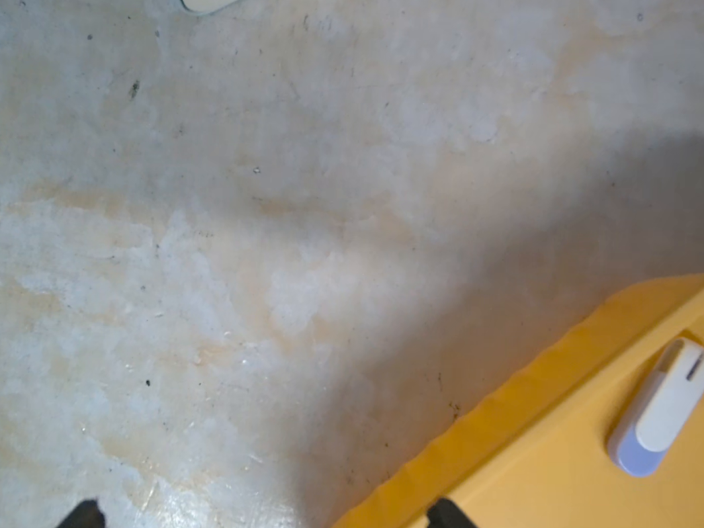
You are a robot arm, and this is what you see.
Input: If you measured straight from pixel (x=84, y=196) to pixel (x=485, y=245) with a ruler, what would you get (centimeters)? Number only.
Output: 19.3
Input: Estimate, in the real 3D scene, the distance from pixel (x=16, y=368) to pixel (x=211, y=97). Give it in centimeters. Number only.
Output: 15.7
Input: Estimate the distance that separates pixel (x=297, y=492) and pixel (x=391, y=34). Give it in centimeters. Number only.
Output: 20.7
Input: From the camera, how far is pixel (x=391, y=34) (centimeters)? Number only.
Output: 21.7
Input: distance camera pixel (x=429, y=375)
Give it in centimeters. Number only.
Output: 21.5
